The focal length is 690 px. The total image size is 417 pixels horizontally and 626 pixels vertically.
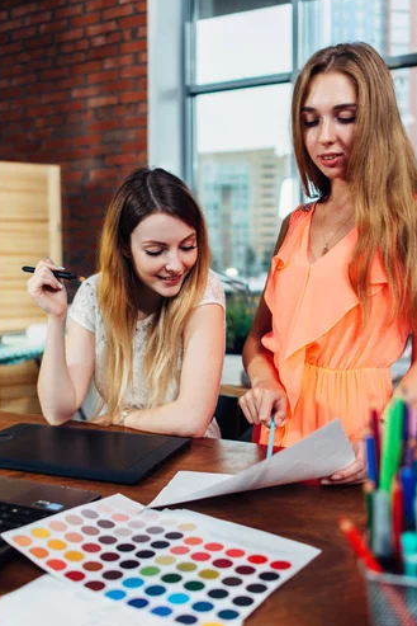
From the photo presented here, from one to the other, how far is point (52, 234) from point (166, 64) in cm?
122

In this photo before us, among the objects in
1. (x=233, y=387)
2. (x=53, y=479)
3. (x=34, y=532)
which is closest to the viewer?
(x=34, y=532)

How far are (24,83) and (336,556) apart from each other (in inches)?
169

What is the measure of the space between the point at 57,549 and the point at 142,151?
3.50 meters

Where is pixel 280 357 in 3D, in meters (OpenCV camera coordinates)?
(0.15, 0.09, 1.43)

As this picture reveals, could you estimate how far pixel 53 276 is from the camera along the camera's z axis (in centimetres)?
146

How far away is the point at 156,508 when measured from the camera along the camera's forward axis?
901mm

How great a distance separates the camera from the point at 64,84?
428 cm

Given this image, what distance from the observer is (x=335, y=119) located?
4.37 feet

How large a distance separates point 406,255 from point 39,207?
9.89 ft

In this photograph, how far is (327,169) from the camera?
4.56 ft

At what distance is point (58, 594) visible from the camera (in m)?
0.68

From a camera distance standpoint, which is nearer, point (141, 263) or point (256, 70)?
point (141, 263)

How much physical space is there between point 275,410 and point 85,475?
1.20 ft

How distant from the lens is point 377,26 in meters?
3.61

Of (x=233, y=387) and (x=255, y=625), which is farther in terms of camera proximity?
(x=233, y=387)

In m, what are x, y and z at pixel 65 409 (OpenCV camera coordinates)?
(-0.30, 0.20, 1.46)

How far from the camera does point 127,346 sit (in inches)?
63.8

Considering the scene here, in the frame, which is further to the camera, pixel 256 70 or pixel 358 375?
pixel 256 70

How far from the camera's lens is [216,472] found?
1069 mm

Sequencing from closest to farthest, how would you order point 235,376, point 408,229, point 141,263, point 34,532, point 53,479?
point 34,532, point 53,479, point 408,229, point 141,263, point 235,376

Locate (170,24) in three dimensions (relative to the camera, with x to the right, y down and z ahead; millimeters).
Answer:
(-227, -1720, 4057)

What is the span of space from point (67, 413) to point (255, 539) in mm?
753
